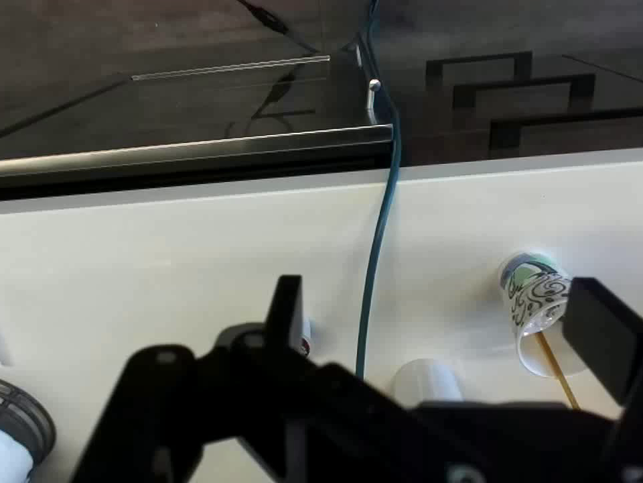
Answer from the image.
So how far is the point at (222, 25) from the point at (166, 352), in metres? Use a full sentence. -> The point at (222, 25) and the point at (166, 352) are 1.552 metres apart.
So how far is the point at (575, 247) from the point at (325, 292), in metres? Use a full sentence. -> The point at (575, 247) and the point at (325, 292) are 0.247 metres apart.
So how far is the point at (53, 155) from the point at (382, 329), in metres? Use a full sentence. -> The point at (53, 155) and the point at (382, 329) are 0.363 metres apart.
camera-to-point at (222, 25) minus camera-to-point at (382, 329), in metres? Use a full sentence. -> Seen from the camera, the point at (222, 25) lies further off than the point at (382, 329) by about 0.960 metres.
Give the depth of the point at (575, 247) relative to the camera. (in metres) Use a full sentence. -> The camera sees the point at (575, 247) at a depth of 0.466 metres.
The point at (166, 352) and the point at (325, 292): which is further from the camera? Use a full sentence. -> Between the point at (166, 352) and the point at (325, 292), the one lying at greater depth is the point at (325, 292).
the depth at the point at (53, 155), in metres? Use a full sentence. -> The distance from the camera to the point at (53, 155) is 0.470 metres.
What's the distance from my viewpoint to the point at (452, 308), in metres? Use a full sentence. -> By my estimate, the point at (452, 308) is 0.508 metres from the camera.
